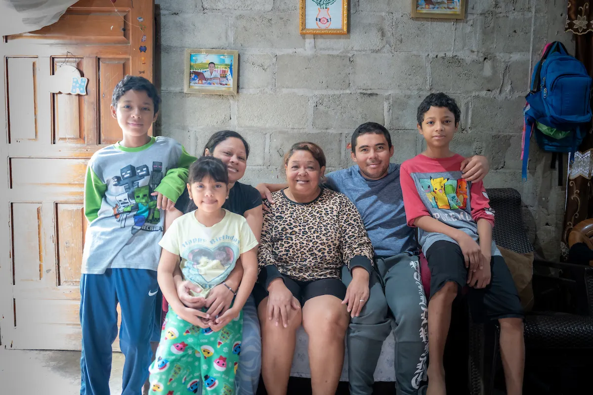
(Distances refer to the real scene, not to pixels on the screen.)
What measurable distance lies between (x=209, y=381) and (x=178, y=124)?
61.0 inches

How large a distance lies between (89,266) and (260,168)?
3.79 feet

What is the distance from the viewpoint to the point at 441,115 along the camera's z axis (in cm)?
182

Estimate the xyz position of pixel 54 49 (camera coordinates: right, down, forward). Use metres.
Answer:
(-1.42, -0.87, 2.26)

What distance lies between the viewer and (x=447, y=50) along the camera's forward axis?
234cm

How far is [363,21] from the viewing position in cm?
232

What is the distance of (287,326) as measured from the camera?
60.2 inches

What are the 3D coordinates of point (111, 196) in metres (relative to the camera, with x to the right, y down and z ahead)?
(-0.78, -0.01, 1.62)

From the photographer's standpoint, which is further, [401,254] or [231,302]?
[401,254]

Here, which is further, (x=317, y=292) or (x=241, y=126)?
(x=241, y=126)

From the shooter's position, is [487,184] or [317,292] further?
[487,184]

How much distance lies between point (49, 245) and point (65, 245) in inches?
4.0

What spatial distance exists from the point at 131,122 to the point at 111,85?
85 centimetres

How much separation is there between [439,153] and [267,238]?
0.93m

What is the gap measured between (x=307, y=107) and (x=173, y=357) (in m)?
1.59

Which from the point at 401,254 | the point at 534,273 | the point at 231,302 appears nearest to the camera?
the point at 231,302

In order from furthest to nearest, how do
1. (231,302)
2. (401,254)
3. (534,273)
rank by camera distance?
(534,273) → (401,254) → (231,302)

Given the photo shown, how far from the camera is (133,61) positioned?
7.36 feet

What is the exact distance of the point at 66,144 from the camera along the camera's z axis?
2.30 m

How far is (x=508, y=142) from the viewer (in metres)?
2.40

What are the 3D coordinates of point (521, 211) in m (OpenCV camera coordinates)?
(1.37, 0.09, 2.35)

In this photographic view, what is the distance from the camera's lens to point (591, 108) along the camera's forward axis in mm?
2328

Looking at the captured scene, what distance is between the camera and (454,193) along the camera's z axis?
1.81 metres
